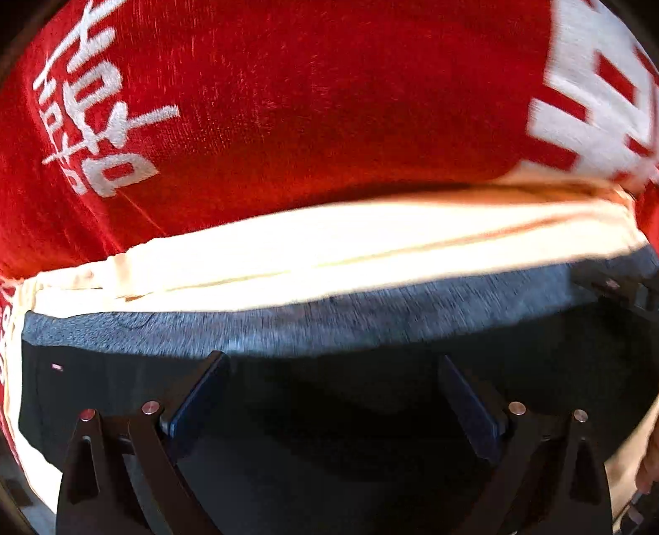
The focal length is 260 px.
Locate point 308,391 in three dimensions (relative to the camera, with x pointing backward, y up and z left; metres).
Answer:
(-0.129, -0.067, 0.012)

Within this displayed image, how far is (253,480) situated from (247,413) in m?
0.040

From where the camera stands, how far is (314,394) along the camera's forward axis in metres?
0.128

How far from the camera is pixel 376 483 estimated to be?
0.093 metres

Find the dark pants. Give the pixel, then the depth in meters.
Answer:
(331, 416), 0.121 meters

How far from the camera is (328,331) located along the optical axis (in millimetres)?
144

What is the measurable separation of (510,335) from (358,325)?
98mm

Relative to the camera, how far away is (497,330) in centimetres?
13.1

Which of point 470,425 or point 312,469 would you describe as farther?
point 312,469

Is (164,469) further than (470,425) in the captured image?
No

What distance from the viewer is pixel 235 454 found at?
105 mm

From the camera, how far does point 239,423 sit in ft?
0.386

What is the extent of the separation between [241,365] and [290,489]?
0.252 feet

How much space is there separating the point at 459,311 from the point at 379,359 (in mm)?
56

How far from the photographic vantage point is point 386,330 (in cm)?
14.2

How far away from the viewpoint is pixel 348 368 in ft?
0.441

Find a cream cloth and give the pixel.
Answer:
(331, 249)

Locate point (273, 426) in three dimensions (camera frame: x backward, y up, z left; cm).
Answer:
(-11.8, -8.6, 3.1)
